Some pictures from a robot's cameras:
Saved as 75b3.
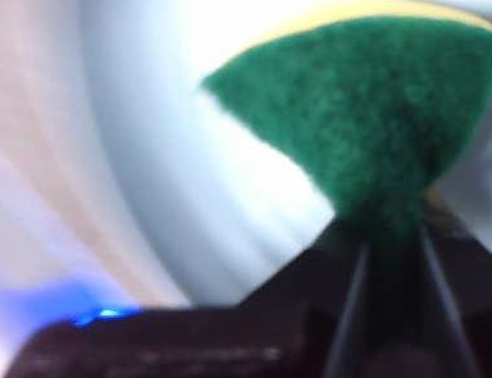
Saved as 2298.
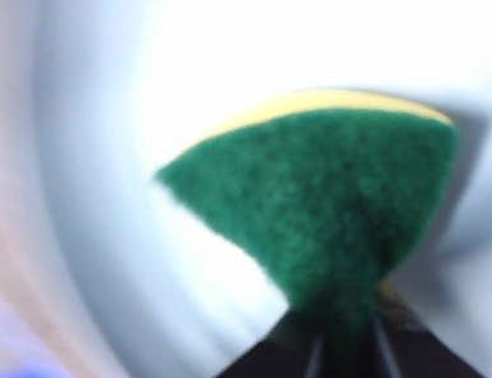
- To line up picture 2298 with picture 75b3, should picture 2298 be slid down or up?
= up
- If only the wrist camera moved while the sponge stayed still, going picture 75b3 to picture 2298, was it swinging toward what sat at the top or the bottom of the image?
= the top
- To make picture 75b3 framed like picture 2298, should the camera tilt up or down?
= up
